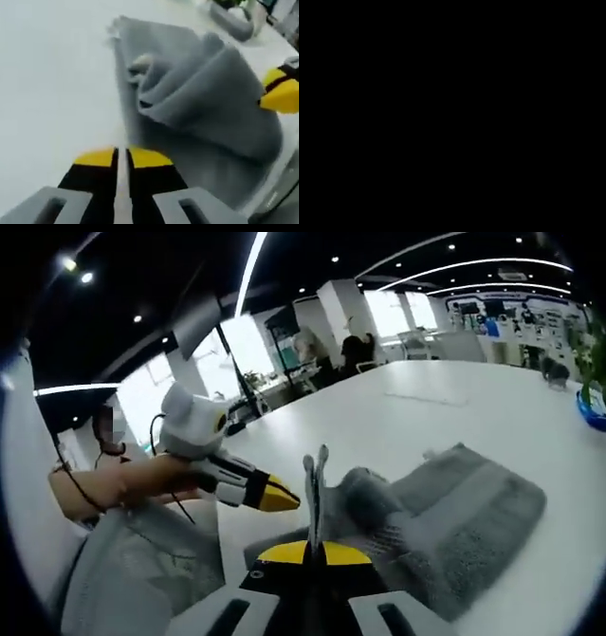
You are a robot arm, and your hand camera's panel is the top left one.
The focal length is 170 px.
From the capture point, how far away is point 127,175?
0.161 meters

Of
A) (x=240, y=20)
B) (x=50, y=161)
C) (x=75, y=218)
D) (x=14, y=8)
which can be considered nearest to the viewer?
(x=75, y=218)

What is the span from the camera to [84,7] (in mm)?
315

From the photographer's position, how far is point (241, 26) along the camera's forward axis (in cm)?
44.6

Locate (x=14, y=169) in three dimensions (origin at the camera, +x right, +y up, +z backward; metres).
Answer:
(-0.122, -0.064, -0.118)

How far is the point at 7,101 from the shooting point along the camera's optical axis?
14.8cm

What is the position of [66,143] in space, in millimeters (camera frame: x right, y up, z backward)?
(-81, -35, -156)

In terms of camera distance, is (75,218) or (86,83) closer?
(75,218)

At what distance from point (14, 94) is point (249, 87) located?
25.4 cm

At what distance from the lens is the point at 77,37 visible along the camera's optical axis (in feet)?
0.815

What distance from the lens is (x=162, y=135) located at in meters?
0.199

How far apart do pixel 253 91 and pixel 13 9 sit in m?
0.460

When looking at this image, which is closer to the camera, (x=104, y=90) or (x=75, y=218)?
(x=75, y=218)

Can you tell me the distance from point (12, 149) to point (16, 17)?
0.284 metres

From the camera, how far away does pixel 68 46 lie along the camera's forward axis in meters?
0.228

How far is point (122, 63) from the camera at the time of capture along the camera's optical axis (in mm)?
244

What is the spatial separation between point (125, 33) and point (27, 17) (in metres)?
0.210

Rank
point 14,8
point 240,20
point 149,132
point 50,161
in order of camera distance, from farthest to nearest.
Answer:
1. point 240,20
2. point 14,8
3. point 149,132
4. point 50,161

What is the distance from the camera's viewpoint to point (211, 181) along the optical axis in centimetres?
18.6

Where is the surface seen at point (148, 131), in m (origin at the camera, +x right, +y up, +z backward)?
(-0.001, -0.023, -0.196)

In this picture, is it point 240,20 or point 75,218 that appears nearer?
point 75,218

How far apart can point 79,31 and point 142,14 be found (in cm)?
19.2

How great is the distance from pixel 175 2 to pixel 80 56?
0.473 metres
